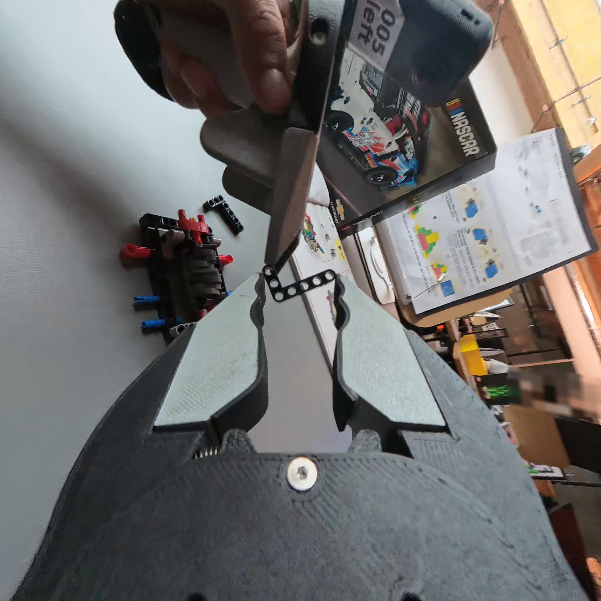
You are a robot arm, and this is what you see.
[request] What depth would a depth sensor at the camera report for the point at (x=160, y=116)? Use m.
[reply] 0.221
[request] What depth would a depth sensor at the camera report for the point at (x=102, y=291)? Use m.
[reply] 0.148
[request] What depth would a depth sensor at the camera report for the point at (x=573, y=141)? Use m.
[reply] 4.186
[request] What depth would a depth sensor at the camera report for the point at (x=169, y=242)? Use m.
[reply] 0.175
